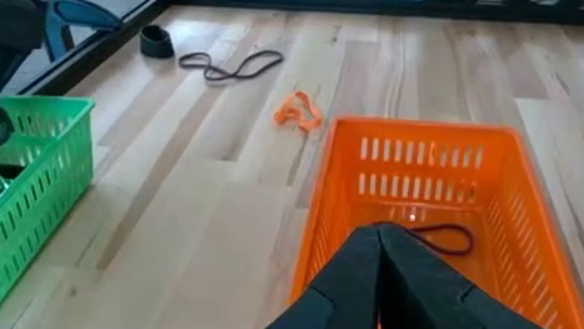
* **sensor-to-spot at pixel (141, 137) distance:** 39 cm
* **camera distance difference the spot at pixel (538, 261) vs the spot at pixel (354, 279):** 13 cm
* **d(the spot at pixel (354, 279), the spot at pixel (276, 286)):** 19 cm
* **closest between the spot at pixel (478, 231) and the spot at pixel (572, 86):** the spot at pixel (478, 231)
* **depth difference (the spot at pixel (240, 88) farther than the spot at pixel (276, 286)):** 19 cm
